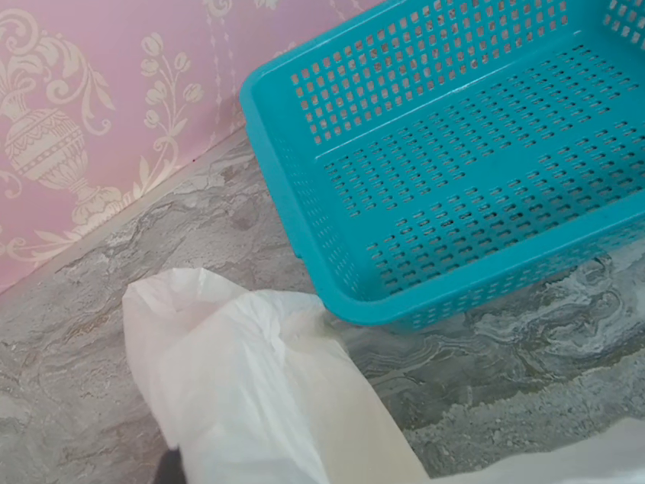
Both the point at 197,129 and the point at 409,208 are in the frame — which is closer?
the point at 409,208

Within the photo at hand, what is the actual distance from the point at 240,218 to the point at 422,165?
7.13 inches

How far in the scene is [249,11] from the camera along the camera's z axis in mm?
539

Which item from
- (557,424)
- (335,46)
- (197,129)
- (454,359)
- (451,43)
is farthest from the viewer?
(197,129)

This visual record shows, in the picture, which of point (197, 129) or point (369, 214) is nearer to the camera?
point (369, 214)

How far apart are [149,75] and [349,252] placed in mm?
271

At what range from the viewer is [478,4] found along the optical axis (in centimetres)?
50.4

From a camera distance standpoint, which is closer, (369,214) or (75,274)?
(369,214)

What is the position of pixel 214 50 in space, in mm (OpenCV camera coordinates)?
(-118, -199, 544)

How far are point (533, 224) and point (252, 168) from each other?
266 mm

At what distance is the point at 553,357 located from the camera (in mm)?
408

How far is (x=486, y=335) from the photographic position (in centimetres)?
42.3

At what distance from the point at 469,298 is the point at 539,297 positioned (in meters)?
0.057

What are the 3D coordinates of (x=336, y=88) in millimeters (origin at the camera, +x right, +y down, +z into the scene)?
(11, -141, 507)

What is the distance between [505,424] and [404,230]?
0.517 ft

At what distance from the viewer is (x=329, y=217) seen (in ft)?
1.594

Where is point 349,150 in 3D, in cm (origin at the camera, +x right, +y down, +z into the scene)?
(2.4, -9.0, 54.3)

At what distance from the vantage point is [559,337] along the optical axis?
1.356 feet

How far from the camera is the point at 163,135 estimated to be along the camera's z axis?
572 millimetres

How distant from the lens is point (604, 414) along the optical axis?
0.384m

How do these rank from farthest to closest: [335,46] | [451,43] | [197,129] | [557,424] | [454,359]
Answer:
[197,129] > [451,43] > [335,46] > [454,359] > [557,424]

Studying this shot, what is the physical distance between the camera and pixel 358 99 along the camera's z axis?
52.3 centimetres

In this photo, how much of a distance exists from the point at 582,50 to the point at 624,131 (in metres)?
0.097
